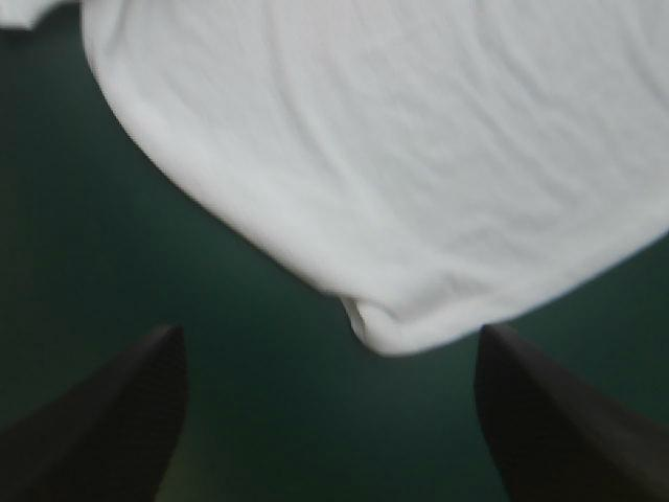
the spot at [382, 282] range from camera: 313 millimeters
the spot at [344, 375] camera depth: 311 millimeters
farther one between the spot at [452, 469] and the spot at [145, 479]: the spot at [452, 469]
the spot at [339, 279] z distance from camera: 310 millimeters
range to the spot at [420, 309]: 311 millimeters
